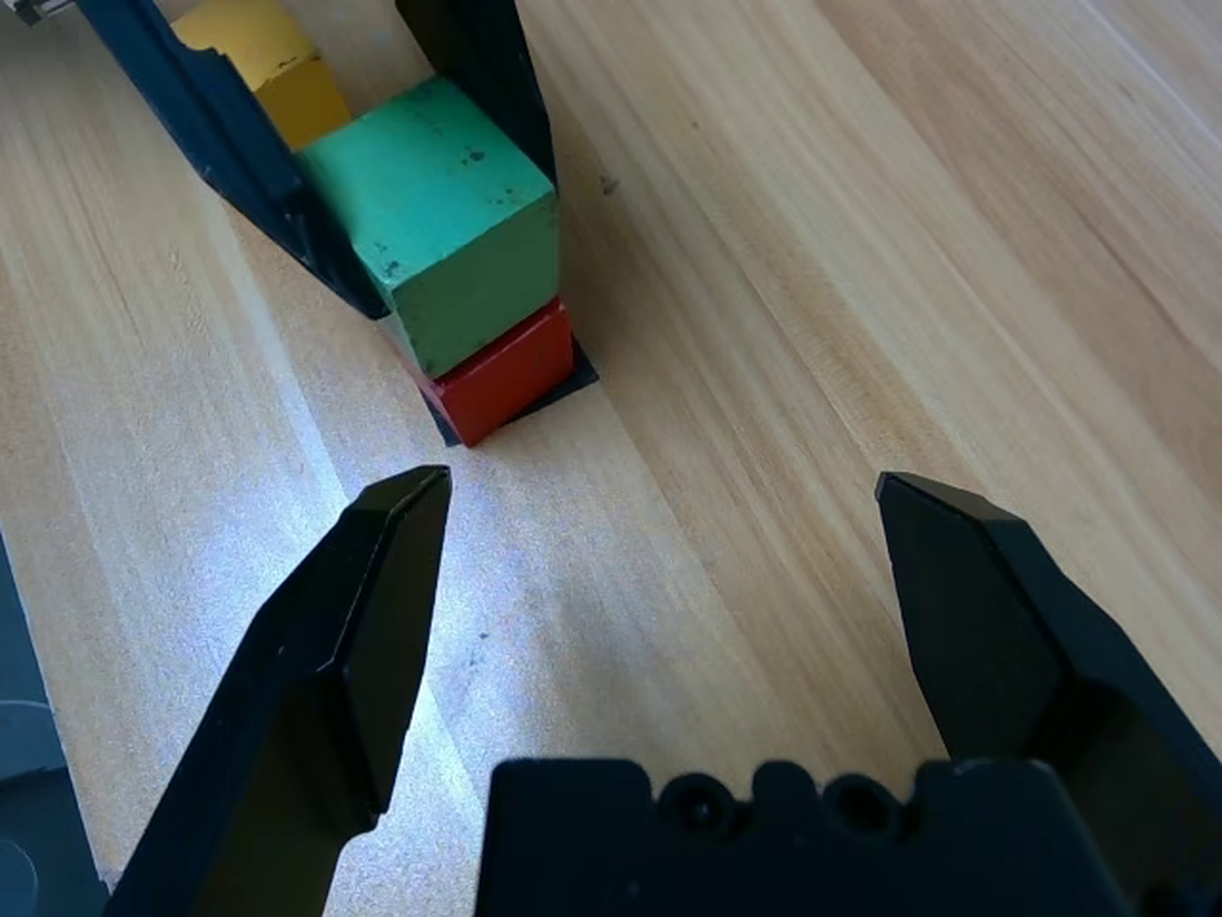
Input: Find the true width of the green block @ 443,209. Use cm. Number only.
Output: 4.0
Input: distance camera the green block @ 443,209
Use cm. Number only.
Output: 15.1
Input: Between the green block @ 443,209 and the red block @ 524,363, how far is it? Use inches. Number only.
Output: 2.2
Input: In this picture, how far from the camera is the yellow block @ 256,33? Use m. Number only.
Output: 0.224
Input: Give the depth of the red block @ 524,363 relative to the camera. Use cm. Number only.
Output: 19.9
